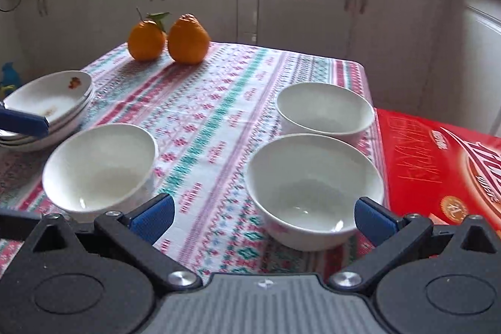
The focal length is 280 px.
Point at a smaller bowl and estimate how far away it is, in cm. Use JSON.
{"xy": [315, 108], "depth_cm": 34.2}
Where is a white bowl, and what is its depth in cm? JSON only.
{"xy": [100, 170], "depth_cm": 24.3}
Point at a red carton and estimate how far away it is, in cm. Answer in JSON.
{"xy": [445, 172], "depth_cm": 30.7}
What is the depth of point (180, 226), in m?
0.225
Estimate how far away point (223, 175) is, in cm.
28.1
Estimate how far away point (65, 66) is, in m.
1.352
